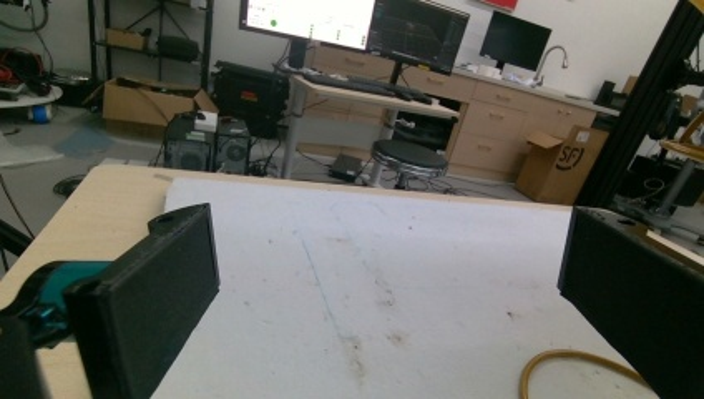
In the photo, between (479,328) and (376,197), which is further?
(376,197)

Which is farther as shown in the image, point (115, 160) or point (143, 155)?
point (143, 155)

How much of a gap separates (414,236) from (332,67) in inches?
91.47

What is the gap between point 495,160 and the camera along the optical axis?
302.0 cm

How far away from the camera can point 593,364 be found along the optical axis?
0.965ft

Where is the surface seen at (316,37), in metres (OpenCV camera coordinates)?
(-0.168, -0.753, 1.669)

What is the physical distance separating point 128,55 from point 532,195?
333.9 centimetres

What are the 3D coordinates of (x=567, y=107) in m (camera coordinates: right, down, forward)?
(1.761, -0.758, 2.939)

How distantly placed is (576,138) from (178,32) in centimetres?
314.3

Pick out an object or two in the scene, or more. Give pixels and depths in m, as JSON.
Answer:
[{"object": "mat", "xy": [391, 275], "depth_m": 0.347}]

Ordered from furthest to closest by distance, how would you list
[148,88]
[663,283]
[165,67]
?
[165,67] > [148,88] > [663,283]

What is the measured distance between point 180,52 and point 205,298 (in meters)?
3.014

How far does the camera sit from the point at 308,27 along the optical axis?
1.634 metres

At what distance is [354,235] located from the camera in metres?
0.401

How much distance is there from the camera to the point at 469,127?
2.859m

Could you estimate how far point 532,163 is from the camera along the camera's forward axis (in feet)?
9.729

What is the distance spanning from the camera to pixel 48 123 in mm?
2165

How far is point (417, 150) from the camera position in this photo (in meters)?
1.515
